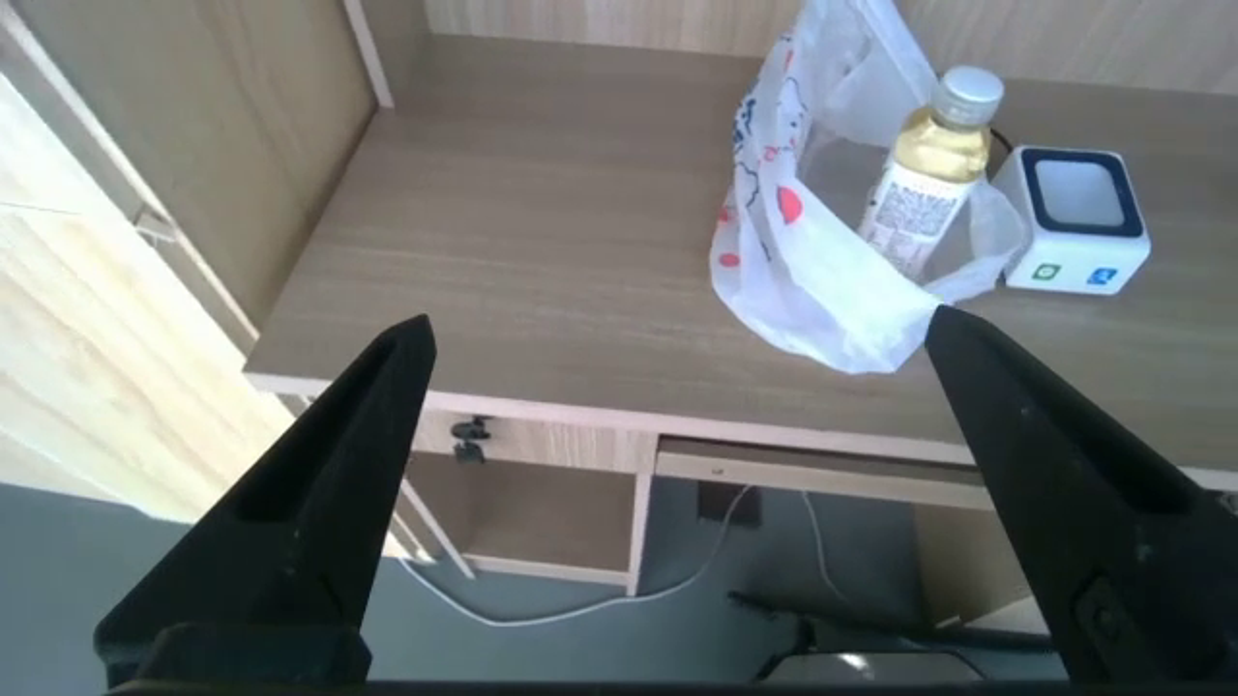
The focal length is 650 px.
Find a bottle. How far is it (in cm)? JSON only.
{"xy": [939, 153], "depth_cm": 42.2}
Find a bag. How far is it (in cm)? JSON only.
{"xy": [815, 290], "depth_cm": 45.4}
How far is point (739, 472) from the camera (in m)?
0.565
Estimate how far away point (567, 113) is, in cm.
65.0
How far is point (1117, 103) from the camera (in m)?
0.685
